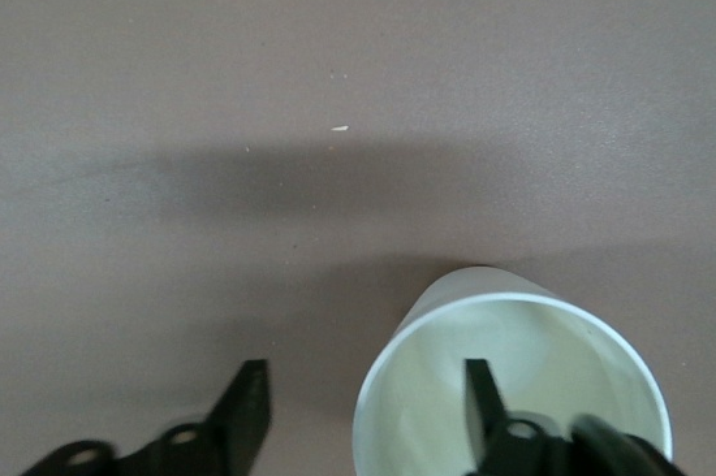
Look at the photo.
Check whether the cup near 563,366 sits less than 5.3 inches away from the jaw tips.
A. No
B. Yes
B.
